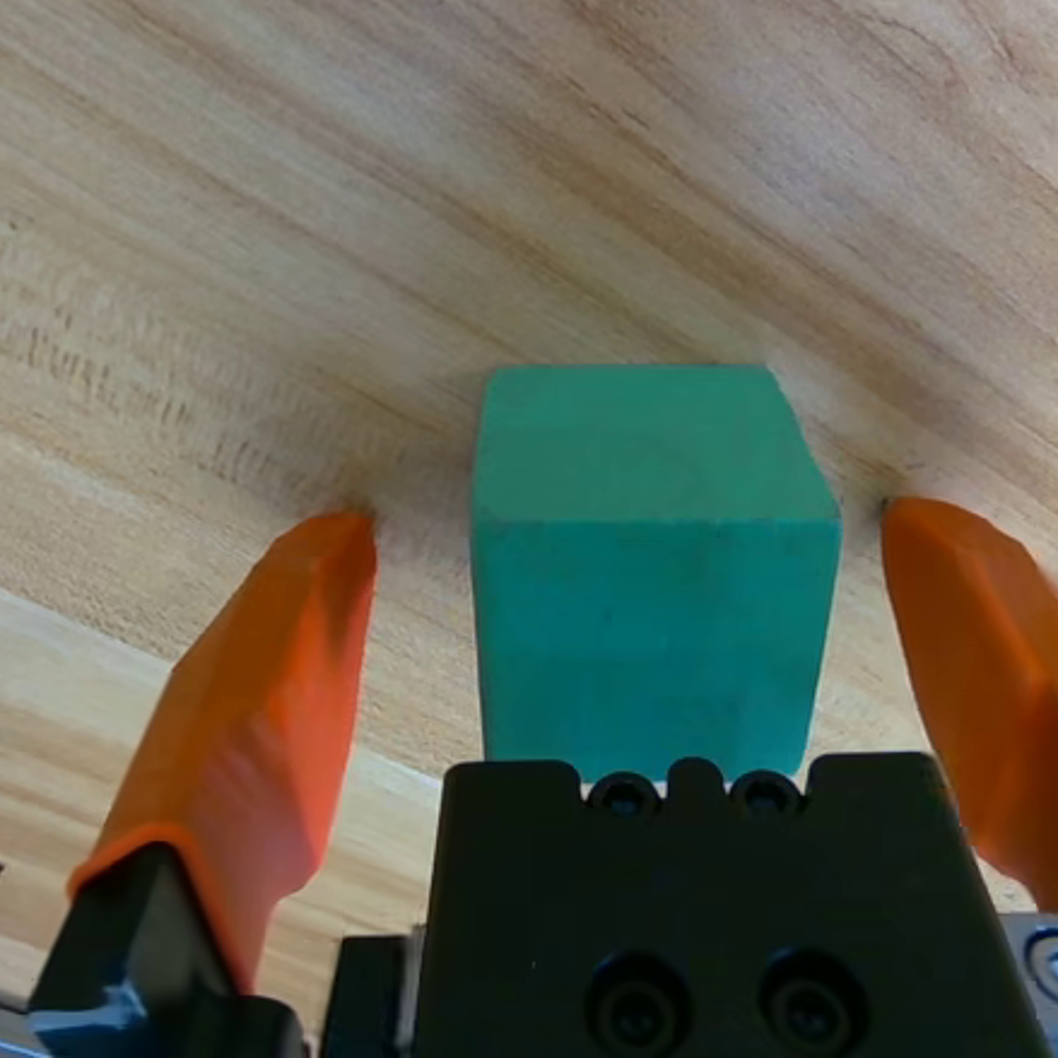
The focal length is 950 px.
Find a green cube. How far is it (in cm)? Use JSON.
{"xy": [647, 560], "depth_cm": 9.9}
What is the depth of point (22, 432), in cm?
13.8
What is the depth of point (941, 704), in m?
0.122
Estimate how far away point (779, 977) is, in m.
0.065
